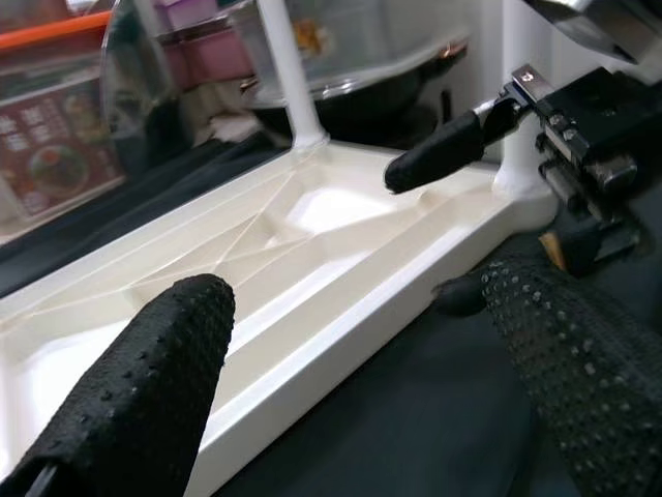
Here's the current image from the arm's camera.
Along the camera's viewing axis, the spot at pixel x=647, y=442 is 5.8 cm out.
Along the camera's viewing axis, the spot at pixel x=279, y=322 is 26.3 cm out.
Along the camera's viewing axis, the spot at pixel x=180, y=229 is 43.8 cm out.
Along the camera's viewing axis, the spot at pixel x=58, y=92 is 73.7 cm out.
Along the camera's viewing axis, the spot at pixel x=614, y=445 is 6.2 cm out.
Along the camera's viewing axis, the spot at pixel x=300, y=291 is 33.0 cm out.
